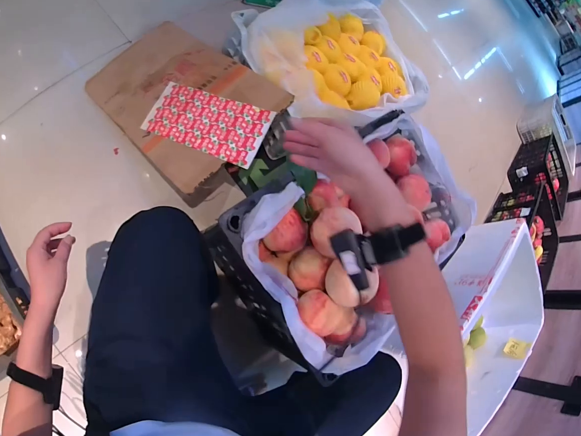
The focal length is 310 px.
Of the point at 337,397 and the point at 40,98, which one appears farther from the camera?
the point at 40,98

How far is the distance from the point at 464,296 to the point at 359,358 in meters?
0.381

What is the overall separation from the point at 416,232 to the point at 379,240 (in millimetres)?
42

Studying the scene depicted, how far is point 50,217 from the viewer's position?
1.811 ft

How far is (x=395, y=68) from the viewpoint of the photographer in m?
0.832

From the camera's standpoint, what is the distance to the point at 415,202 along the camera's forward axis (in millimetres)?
604

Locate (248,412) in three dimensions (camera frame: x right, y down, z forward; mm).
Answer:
(-50, 284, 385)

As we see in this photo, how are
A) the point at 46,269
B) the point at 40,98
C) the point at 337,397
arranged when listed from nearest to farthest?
the point at 46,269
the point at 337,397
the point at 40,98

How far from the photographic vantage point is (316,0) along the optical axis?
0.679m

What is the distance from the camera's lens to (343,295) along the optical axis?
45.7 cm

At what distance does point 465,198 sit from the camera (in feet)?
1.916

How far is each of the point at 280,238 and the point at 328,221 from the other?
82 millimetres

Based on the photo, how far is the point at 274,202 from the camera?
45.8cm

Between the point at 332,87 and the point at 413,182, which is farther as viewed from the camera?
the point at 332,87

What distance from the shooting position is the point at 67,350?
1.711 feet

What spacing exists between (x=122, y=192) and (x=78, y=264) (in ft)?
0.647

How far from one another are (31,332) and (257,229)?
1.126ft

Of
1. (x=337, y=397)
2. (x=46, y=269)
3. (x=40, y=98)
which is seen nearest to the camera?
(x=46, y=269)

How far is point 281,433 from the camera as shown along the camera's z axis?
0.394 meters

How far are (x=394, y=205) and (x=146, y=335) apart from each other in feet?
1.199

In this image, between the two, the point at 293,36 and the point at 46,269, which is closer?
the point at 46,269

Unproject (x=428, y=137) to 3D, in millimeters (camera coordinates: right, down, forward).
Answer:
(288, -164, 574)

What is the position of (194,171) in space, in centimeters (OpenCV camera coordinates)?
(-17.8, -8.9, 55.9)
